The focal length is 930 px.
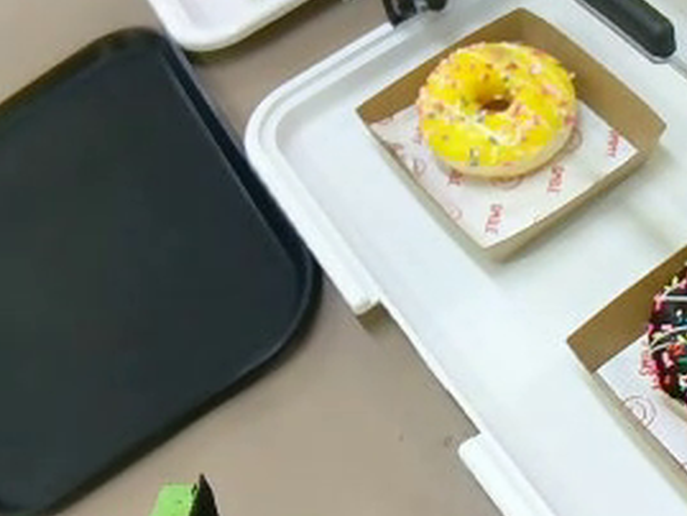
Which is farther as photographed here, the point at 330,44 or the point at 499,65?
the point at 330,44

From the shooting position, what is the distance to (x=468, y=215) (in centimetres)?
52.1

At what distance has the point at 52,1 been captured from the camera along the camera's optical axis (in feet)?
2.60

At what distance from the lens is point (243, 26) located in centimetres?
65.0

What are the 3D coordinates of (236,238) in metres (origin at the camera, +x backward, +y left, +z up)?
(-0.576, 0.067, 0.011)

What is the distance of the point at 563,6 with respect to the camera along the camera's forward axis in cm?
59.5

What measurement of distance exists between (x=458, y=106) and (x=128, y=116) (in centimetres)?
26.9

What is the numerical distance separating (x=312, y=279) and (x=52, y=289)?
192 mm

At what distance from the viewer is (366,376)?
497mm

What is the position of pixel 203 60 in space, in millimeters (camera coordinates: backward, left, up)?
(-679, 108, 145)

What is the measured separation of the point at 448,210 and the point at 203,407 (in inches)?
6.98

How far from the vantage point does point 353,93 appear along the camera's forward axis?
59.7 centimetres

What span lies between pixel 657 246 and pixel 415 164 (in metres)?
0.15

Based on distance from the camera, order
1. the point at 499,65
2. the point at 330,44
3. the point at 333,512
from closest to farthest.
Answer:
the point at 333,512
the point at 499,65
the point at 330,44

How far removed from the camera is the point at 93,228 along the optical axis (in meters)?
0.62

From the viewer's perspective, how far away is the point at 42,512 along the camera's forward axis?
1.654 ft

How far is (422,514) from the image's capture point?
1.461 ft

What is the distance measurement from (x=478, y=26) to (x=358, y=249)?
0.18 meters

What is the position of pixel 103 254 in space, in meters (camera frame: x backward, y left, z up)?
(-0.604, 0.161, 0.001)

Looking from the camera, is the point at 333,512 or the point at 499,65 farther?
the point at 499,65

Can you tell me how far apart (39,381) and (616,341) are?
0.35 meters

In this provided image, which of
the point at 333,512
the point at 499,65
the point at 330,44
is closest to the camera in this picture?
the point at 333,512
